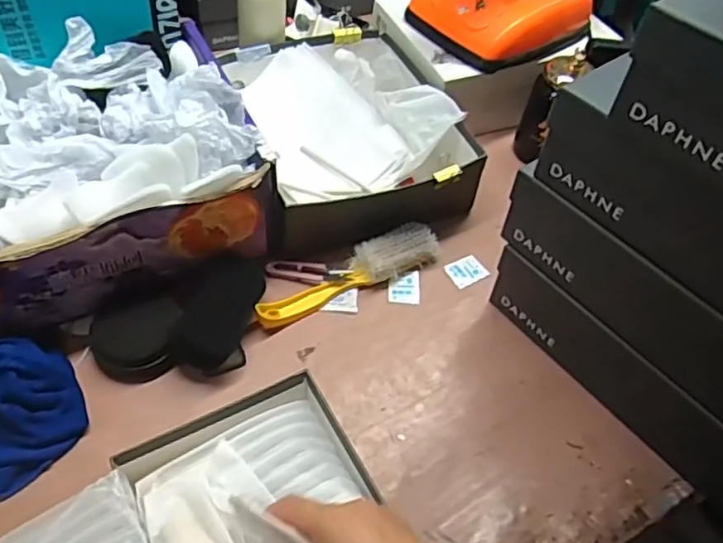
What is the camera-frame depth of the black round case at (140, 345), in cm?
65.0
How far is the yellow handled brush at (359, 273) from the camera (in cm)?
72.6
